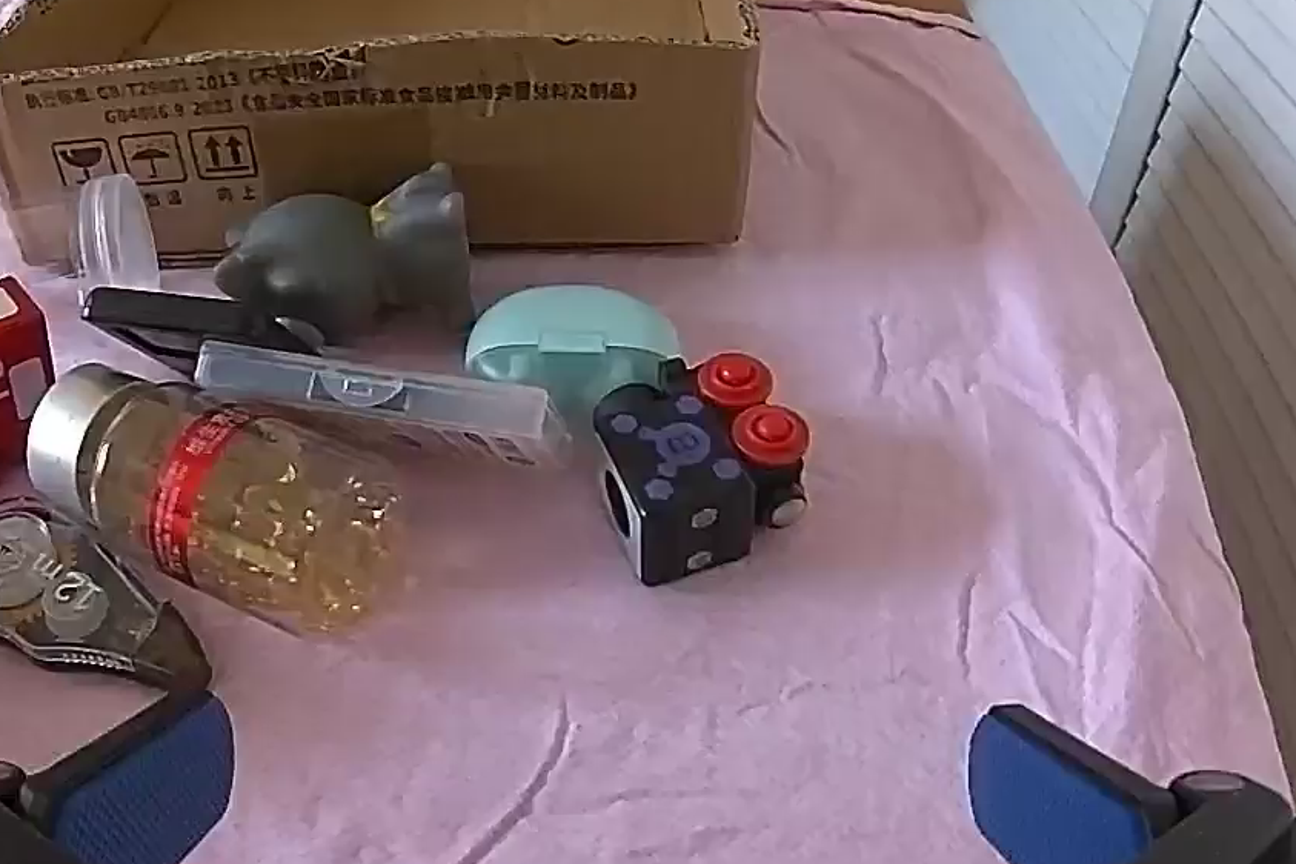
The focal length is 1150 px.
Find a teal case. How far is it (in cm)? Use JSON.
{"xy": [568, 342], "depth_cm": 30.9}
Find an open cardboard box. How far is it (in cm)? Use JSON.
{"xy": [368, 142], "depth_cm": 33.3}
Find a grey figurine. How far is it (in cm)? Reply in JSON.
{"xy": [352, 257], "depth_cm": 31.3}
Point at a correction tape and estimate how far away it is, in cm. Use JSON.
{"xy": [91, 611], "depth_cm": 25.6}
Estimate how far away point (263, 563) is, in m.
0.246
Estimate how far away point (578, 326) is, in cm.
31.3
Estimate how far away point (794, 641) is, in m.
0.269
